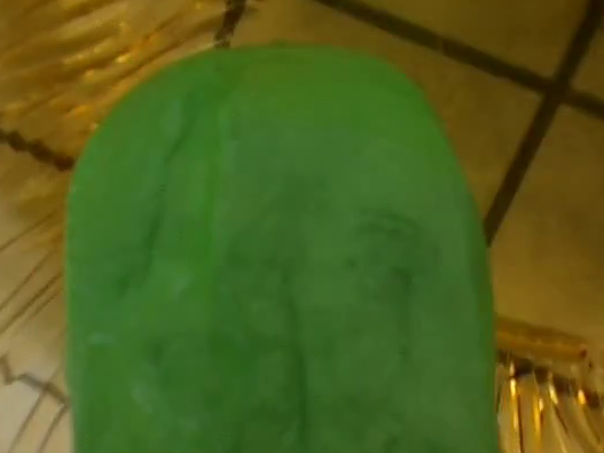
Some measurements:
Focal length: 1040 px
**Question:** Say the depth of the point at (555, 439). A rough figure will do.
**Answer:** 16 centimetres

**Question:** What distance is the point at (25, 320) from the camera at? A rough figure will do.
**Answer:** 17 centimetres

**Question:** What's the depth of the point at (596, 377) in this frame? A rough figure will do.
**Answer:** 16 centimetres

**Question:** Camera-to-point at (542, 4) range? A rough figure will do.
**Answer:** 15 centimetres

**Question:** How far does the camera sit from the point at (520, 134)? A rough figure will do.
**Answer:** 15 centimetres

